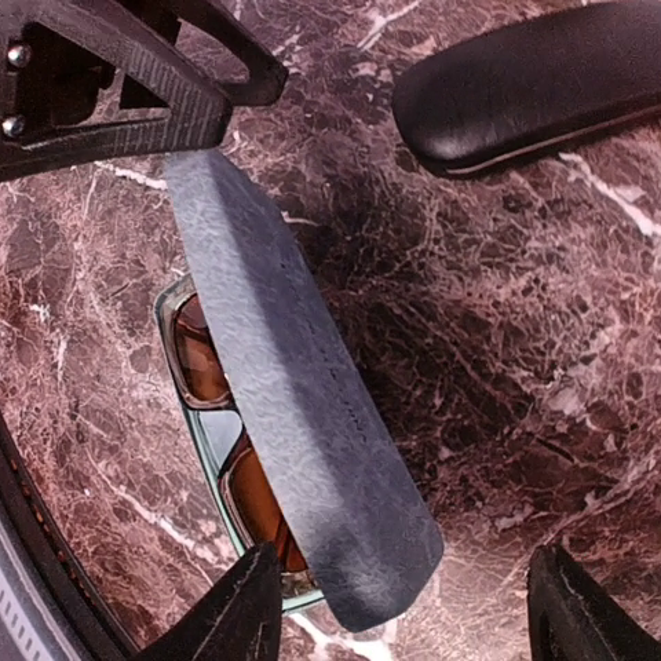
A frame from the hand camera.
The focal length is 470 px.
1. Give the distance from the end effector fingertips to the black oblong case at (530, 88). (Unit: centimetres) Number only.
17.7
